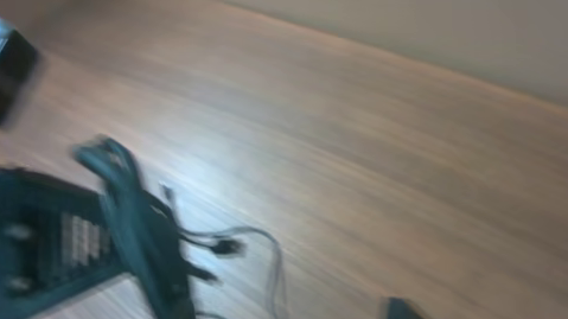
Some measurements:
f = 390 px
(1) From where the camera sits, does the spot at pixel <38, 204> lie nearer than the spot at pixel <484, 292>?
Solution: yes
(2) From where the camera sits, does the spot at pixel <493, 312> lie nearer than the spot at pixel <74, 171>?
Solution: yes
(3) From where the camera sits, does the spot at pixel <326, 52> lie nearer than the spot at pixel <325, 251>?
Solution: no
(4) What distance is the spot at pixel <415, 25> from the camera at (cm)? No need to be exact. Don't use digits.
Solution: sixty-one centimetres
